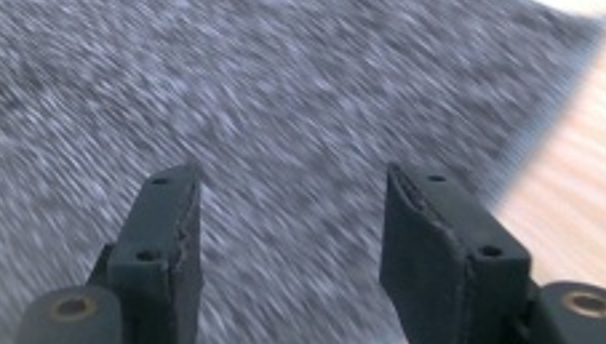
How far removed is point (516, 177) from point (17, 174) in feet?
0.516

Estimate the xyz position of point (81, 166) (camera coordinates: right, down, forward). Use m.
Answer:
(-0.073, -0.002, 0.183)

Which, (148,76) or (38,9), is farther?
(38,9)

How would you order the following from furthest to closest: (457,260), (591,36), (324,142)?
(591,36) → (324,142) → (457,260)

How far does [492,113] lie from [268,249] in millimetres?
88

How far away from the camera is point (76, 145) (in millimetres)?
188

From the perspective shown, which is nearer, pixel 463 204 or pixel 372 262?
pixel 463 204

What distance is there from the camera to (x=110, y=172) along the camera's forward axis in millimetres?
182

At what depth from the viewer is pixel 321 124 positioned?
195 mm

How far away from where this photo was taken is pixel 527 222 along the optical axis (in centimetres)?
17.4

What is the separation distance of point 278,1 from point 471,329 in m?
0.180

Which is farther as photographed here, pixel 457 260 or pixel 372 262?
pixel 372 262

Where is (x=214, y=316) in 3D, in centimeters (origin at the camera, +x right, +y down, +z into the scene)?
(-2.4, 3.9, 15.5)

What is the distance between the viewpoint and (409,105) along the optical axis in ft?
0.655

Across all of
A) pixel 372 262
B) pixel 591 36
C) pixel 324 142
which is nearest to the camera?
pixel 372 262

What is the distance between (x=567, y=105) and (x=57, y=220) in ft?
0.551

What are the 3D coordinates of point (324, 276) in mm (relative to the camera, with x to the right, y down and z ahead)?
(5, 29, 163)

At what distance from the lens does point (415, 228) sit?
9.0 cm

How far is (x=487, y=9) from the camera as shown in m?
0.228

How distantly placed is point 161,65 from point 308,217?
0.274 feet

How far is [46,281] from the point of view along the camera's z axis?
0.160m

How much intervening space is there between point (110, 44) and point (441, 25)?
0.410ft

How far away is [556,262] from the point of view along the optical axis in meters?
0.167
